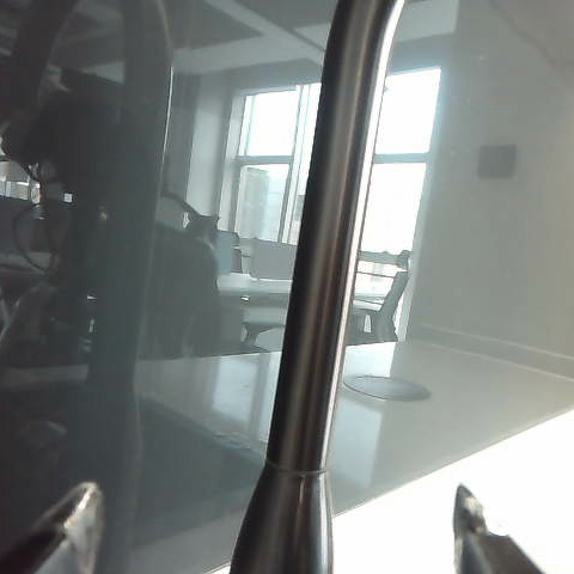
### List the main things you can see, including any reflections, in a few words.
Metal faucet, glossy panel, white surface, gripper tips, reflected window, desks and chairs.

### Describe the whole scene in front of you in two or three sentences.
A tall metal pipe with a wider base, which looks like a faucet, stands in the middle of the view in front of a glossy, dark reflective surface. The surface mirrors a room with a bright window, desks and office chairs. Two gripper tips show at the lower left and right, and a bright white surface is at the lower right.

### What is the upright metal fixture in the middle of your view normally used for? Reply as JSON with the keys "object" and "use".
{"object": "faucet", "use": "dispensing water"}

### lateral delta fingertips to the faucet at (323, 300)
right 7 mm

